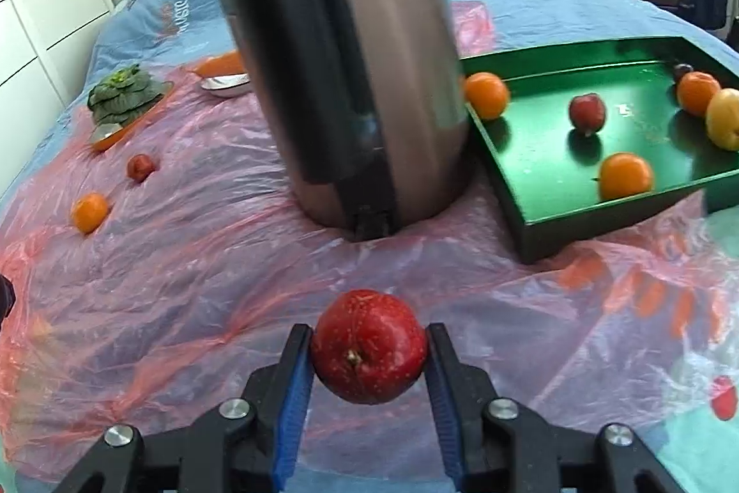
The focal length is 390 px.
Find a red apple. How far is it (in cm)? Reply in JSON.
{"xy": [368, 347], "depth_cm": 9.8}
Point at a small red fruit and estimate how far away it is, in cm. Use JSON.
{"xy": [588, 112], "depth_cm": 25.2}
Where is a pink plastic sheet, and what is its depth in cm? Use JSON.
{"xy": [188, 264], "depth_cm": 27.1}
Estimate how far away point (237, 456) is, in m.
0.068
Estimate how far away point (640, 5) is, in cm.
46.9
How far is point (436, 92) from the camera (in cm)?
21.5
